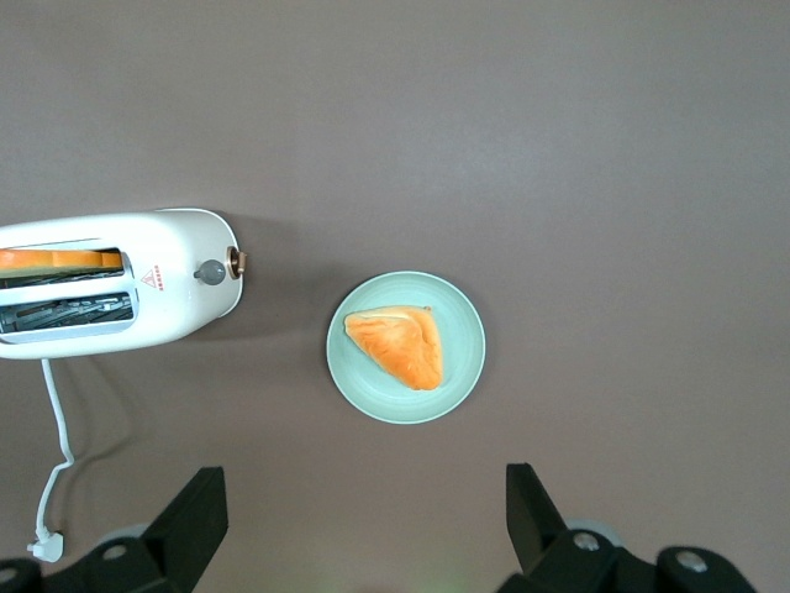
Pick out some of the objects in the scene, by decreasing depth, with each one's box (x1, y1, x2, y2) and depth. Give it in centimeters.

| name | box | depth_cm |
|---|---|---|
| light green plate | [327, 272, 485, 424] | 62.3 |
| bread slice | [344, 305, 443, 390] | 57.6 |
| white toaster | [0, 209, 246, 360] | 44.2 |
| bread slice | [0, 248, 122, 278] | 36.9 |

